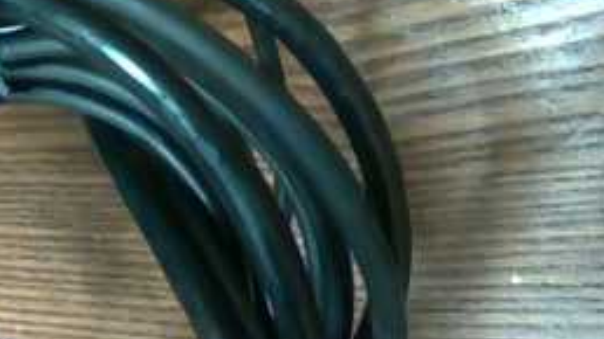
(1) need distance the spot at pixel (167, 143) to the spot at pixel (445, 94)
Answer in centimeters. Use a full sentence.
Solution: The straight-line distance between the spot at pixel (167, 143) and the spot at pixel (445, 94) is 6.3 centimetres.
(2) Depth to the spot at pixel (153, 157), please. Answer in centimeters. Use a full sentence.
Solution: Measured from the camera, the spot at pixel (153, 157) is 9.6 centimetres away.
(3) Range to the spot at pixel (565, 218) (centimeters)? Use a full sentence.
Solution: The spot at pixel (565, 218) has a depth from the camera of 13.4 centimetres.
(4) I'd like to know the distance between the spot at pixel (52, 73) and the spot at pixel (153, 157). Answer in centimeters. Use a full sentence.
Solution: The segment joining the spot at pixel (52, 73) and the spot at pixel (153, 157) has a length of 1.7 centimetres.
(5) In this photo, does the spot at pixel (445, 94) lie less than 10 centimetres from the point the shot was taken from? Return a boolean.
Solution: False
